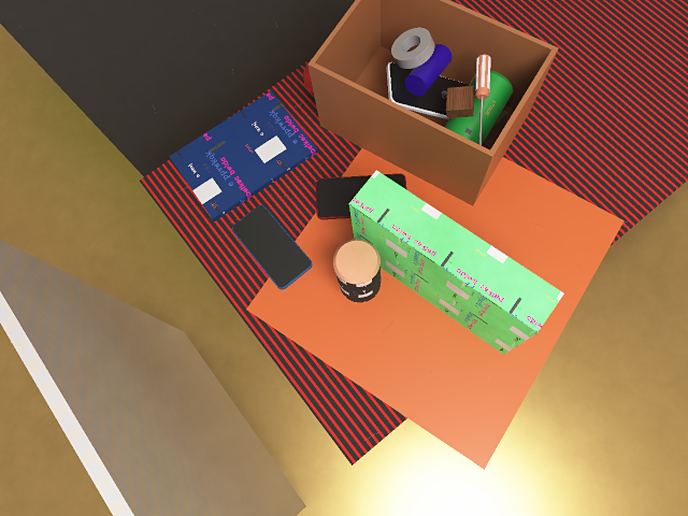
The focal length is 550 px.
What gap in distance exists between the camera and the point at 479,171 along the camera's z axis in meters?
0.793

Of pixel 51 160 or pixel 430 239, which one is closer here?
pixel 430 239

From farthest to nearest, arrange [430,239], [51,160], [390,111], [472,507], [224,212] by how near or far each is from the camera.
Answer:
[51,160] → [472,507] → [224,212] → [390,111] → [430,239]

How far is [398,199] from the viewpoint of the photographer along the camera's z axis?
0.707m

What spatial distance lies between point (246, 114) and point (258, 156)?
87 mm

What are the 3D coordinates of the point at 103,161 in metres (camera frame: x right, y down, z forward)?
(-0.816, -0.327, 1.868)

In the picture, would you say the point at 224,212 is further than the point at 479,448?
Yes

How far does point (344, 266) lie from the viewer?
759 mm

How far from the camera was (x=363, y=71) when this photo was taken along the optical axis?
99.2 cm

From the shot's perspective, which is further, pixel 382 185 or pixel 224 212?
pixel 224 212

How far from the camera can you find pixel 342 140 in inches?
37.67

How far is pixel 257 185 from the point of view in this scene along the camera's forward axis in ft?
3.043

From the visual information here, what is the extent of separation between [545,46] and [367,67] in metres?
0.325

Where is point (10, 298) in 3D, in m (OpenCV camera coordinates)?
(-0.456, 0.055, 0.751)

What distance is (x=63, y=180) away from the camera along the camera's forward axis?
185.7cm

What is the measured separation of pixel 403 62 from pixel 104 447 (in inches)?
26.77

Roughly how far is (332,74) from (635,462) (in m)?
1.327

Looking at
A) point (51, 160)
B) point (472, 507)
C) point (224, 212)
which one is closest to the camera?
point (224, 212)

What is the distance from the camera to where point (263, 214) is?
3.000 feet

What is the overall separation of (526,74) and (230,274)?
0.565 metres

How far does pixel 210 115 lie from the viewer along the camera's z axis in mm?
1311

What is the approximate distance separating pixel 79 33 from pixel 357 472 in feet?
4.043

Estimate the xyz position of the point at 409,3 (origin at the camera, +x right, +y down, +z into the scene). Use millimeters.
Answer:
(103, -401, 868)
